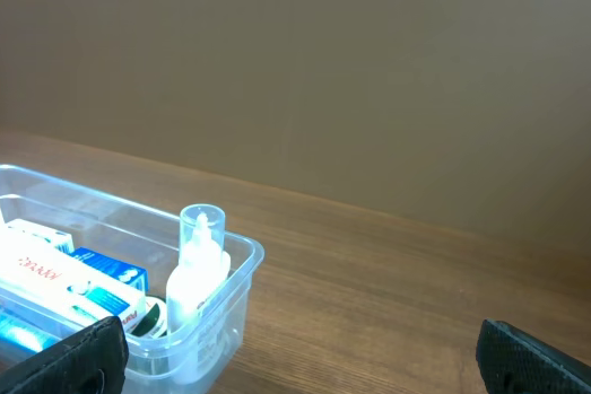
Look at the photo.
Distance from the fingertips to the small white bottle: seventeen centimetres.
Distance from the fingertips to the container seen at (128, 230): thirty-two centimetres.
